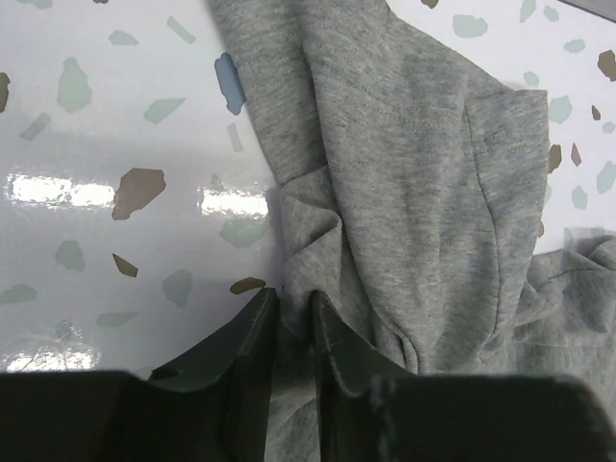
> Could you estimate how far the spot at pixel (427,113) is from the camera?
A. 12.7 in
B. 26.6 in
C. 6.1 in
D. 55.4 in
C
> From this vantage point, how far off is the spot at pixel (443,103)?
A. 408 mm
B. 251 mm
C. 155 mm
C
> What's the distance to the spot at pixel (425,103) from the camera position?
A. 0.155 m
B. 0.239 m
A
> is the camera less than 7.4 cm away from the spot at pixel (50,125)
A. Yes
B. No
B
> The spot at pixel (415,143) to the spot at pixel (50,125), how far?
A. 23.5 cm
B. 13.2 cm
B
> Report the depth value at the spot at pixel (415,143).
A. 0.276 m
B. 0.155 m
B
